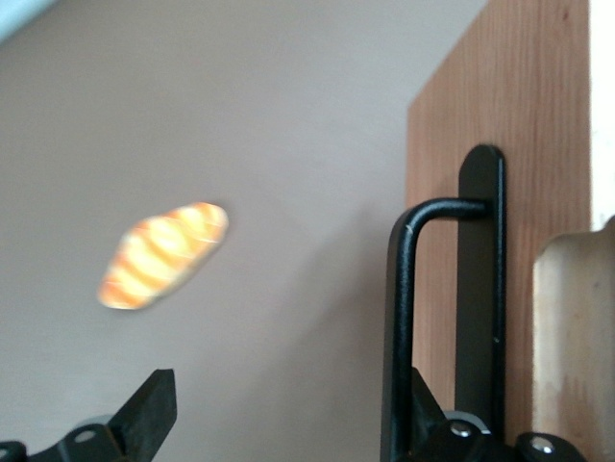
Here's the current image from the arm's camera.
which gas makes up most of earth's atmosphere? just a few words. nitrogen gas
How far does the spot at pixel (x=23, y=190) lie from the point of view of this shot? roughly 0.355 m
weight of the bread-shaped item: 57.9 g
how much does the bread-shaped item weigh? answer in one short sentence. it weighs 57.9 g.
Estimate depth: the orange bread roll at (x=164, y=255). roughly 0.342 m
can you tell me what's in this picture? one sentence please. a toy-looking bread roll with orange stripes sits on a plain grey surface, next to a wooden panel with a black metal handle, with dark gripper fingers at the bottom edge.
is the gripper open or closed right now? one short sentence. the gripper is open, with its fingers spread apart.
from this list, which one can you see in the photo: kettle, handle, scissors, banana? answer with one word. handle
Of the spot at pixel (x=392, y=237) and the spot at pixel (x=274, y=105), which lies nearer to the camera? the spot at pixel (x=392, y=237)
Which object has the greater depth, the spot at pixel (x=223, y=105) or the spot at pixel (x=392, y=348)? the spot at pixel (x=223, y=105)
